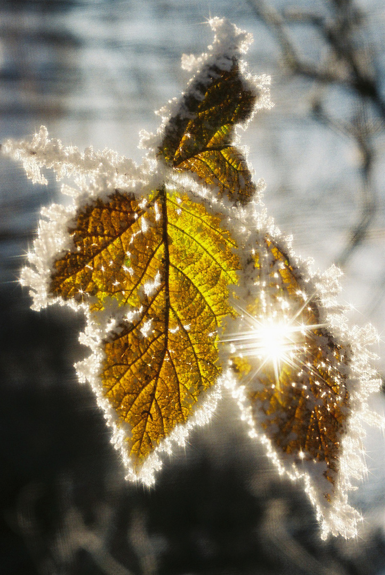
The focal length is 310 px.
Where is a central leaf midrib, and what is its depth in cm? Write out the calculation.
Position in the image: (167, 307)
Edges: (139, 457), (165, 187)
Span in the image = √((165 − 139)² + (457 − 187)²) = 271 px
True span ≈ 6.1 cm
Depth = focal length × true span / span in the image = 310 × 6.1 / 271 = 7.0 cm
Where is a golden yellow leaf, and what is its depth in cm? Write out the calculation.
Position in the image: (161, 297)
Edges: (145, 201), (159, 443)
Span in the image = √((159 − 145)² + (443 − 201)²) = 242 px
True span ≈ 5.6 cm
Depth = focal length × true span / span in the image = 310 × 5.6 / 242 = 7.2 cm
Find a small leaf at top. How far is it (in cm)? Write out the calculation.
Position in the image: (212, 129)
Edges: (211, 187), (215, 59)
Span in the image = √((215 − 211)² + (187 − 59)²) = 128 px
True span ≈ 2.7 cm
Depth = focal length × true span / span in the image = 310 × 2.7 / 128 = 6.5 cm
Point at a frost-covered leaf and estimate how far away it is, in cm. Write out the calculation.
Position in the image: (302, 376)
Edges: (263, 224), (346, 535)
Span in the image = √((346 − 263)² + (535 − 224)²) = 322 px
True span ≈ 8.0 cm
Depth = focal length × true span / span in the image = 310 × 8.0 / 322 = 7.7 cm
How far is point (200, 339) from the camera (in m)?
0.075
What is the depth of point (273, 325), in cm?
7.9
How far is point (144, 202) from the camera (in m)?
0.068
